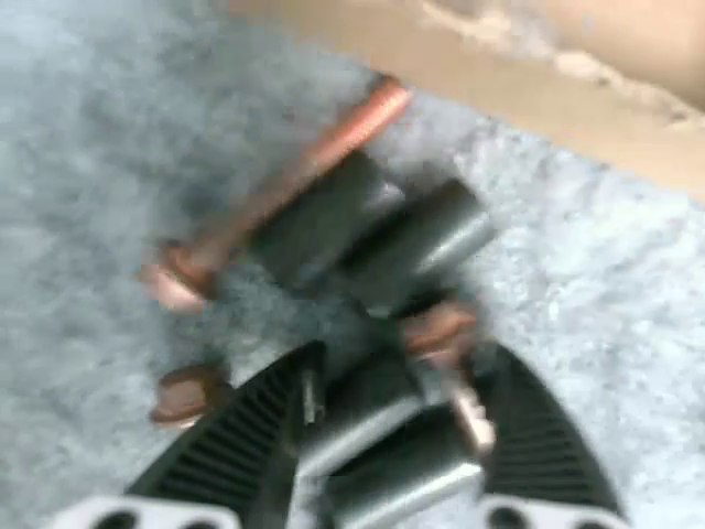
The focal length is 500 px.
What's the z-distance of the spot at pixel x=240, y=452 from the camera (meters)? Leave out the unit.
0.088
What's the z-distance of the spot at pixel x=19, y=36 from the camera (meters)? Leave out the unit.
0.121
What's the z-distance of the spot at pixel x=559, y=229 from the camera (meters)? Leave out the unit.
0.117
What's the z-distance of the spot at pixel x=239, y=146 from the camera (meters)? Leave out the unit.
0.120
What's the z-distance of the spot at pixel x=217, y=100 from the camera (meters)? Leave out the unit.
0.120
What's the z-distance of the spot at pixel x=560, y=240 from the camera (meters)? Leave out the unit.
0.117
